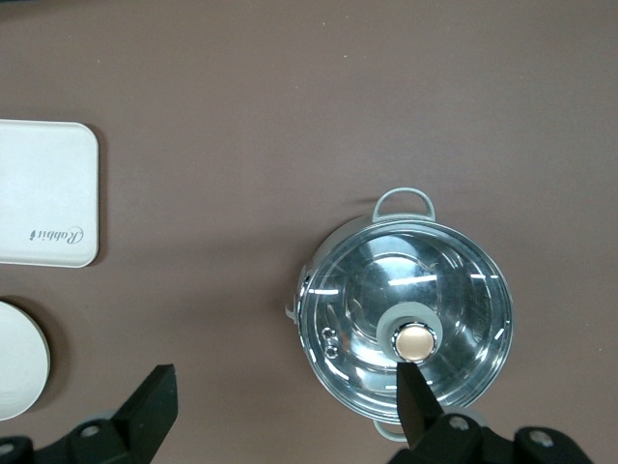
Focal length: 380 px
Do you see a pot anywhere?
yes
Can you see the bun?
no
